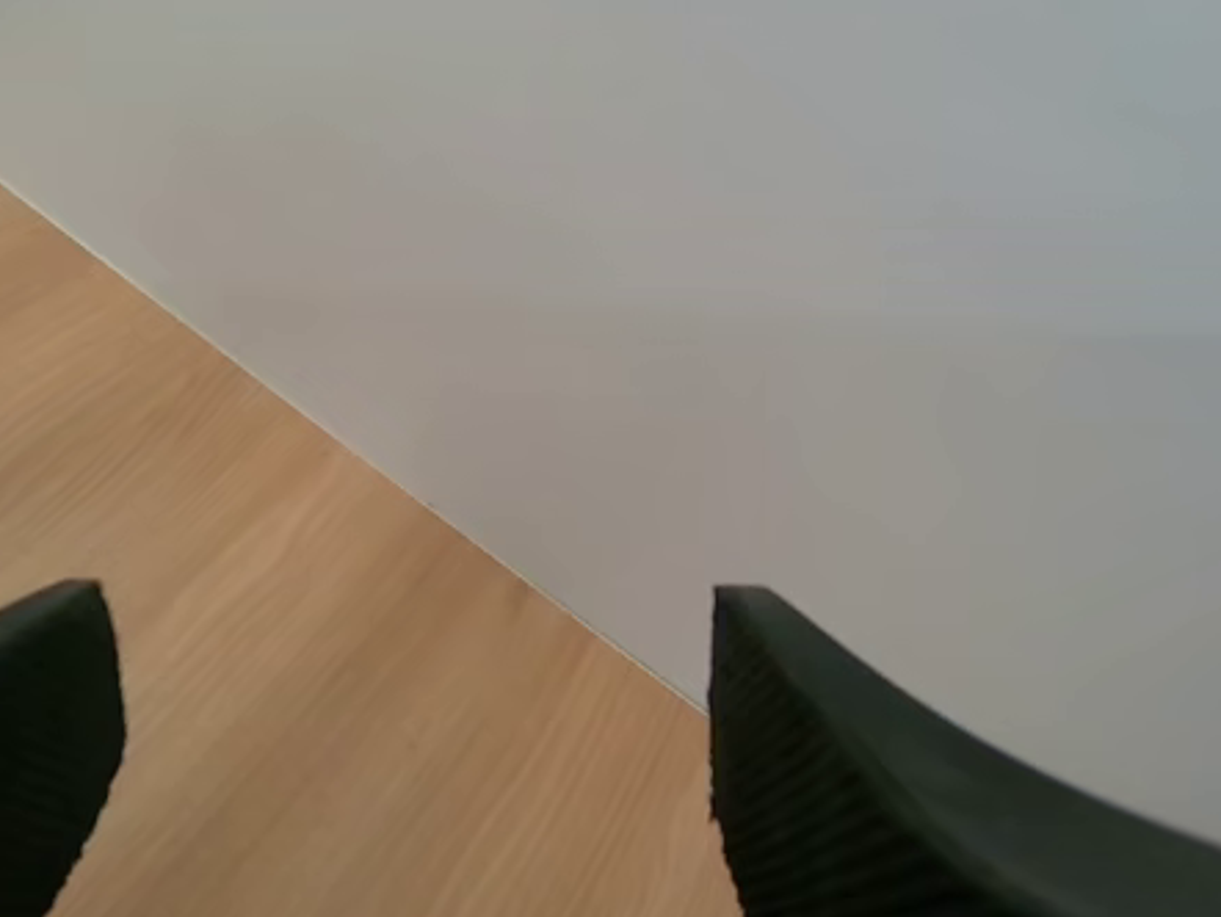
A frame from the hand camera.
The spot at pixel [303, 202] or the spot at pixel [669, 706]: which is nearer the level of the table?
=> the spot at pixel [669, 706]
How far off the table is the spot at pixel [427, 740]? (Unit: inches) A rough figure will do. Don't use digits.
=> zero inches
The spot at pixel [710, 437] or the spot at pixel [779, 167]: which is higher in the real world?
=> the spot at pixel [779, 167]
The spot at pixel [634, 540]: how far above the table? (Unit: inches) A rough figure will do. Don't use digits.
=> three inches
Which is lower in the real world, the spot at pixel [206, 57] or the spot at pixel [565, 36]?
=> the spot at pixel [206, 57]
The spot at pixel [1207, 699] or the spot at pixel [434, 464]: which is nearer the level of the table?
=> the spot at pixel [434, 464]
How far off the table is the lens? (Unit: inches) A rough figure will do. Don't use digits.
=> twenty inches
